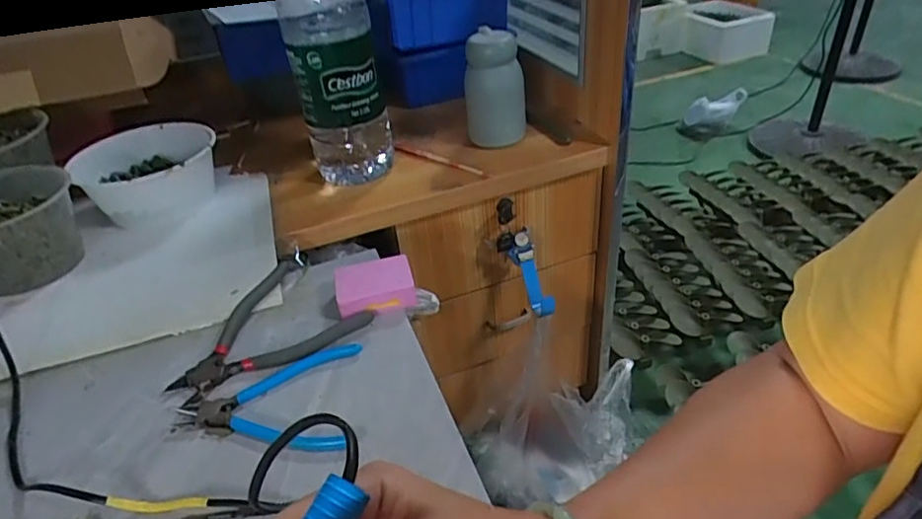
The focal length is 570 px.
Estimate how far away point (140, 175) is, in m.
0.706
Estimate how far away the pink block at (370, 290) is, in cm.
56.6
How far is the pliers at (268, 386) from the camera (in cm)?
47.4
